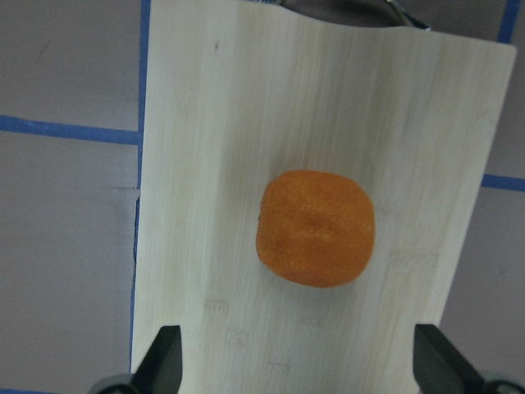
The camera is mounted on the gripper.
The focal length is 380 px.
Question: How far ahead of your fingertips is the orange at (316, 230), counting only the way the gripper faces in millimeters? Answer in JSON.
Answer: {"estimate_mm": 24}

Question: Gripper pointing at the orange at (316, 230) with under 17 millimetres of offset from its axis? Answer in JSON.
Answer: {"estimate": false}

